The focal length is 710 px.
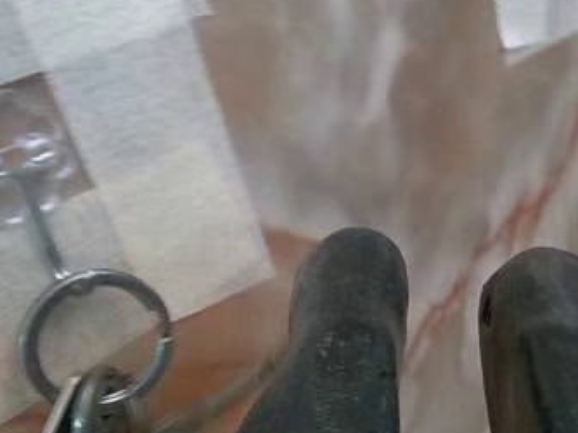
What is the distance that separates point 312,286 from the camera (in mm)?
92

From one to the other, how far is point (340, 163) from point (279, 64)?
0.034m

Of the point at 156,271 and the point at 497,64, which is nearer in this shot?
the point at 156,271

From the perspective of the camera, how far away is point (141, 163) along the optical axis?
0.497ft

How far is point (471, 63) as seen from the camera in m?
0.230

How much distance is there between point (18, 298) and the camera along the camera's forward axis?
0.139 meters

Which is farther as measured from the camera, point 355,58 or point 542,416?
point 355,58

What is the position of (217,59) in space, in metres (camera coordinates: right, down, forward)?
(-0.015, -0.034, 0.160)

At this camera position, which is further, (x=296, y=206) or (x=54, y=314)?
(x=296, y=206)

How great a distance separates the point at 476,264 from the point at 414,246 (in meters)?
0.042

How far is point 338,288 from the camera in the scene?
3.40 inches

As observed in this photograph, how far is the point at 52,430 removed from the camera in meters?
0.139

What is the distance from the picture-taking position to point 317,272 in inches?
3.84

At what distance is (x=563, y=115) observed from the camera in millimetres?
281

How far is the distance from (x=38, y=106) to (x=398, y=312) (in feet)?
0.273

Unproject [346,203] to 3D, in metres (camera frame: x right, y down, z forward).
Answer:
(0.017, -0.003, 0.199)

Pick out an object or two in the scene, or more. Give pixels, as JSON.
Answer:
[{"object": "clear hook", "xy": [7, 155]}]

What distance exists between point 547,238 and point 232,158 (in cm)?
17.5
